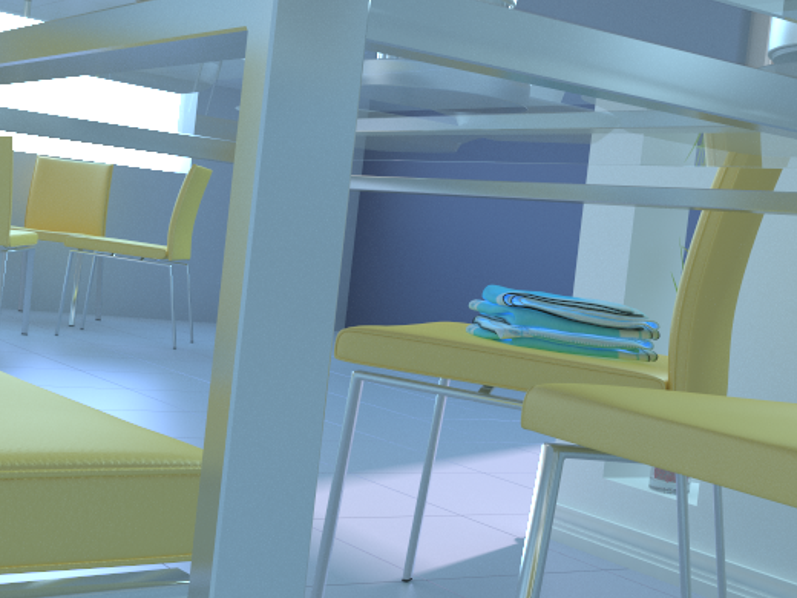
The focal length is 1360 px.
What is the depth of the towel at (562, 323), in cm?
169.9
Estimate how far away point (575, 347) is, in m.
1.69
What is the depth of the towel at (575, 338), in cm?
169.8
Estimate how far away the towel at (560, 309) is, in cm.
169.5
